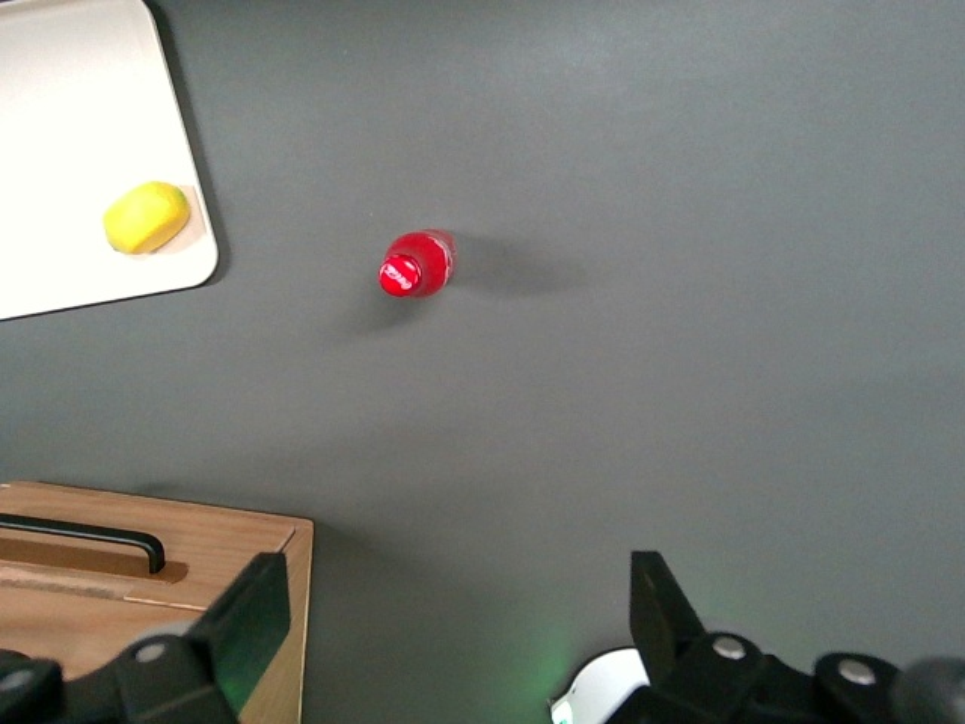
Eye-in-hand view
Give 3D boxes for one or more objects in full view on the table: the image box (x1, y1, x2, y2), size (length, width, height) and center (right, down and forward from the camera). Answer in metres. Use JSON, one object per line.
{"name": "red bottle", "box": [378, 229, 457, 297], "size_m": [0.046, 0.045, 0.149], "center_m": [-0.048, -0.085, 0.485]}

